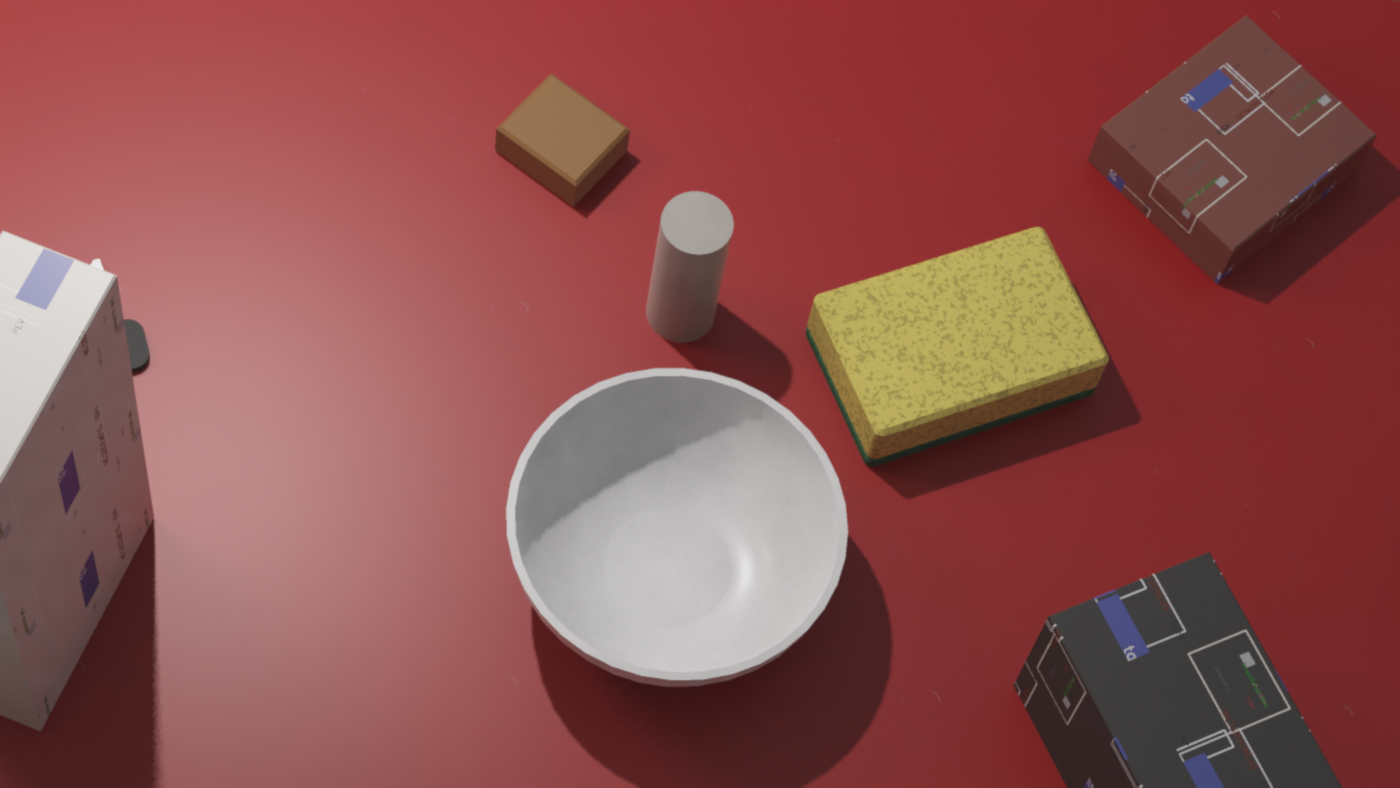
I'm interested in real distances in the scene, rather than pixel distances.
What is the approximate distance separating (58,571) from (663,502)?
233 millimetres

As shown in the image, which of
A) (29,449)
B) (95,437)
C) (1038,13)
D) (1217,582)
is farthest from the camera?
(1038,13)

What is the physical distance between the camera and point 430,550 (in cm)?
111.4

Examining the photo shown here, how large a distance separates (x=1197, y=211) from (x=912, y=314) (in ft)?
0.414

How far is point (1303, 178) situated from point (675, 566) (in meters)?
0.298

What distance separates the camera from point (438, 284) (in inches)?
45.87

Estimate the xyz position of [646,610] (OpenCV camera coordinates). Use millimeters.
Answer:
(-20, 79, 1107)

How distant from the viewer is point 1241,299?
1197 millimetres

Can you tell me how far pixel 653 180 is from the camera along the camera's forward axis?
47.07 inches

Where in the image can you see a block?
(562, 139)

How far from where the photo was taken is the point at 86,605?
1.063m

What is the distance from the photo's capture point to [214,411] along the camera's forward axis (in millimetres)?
1132

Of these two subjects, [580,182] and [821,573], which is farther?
[580,182]

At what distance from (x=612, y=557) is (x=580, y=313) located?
0.105 meters

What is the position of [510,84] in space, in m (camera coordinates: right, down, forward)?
(-0.076, -0.124, 1.210)

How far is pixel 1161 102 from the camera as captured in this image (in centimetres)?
120.3

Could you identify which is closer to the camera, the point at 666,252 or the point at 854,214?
the point at 666,252

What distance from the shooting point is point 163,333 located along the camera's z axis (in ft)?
3.754

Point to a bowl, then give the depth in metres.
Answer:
(676, 526), 1.124 metres
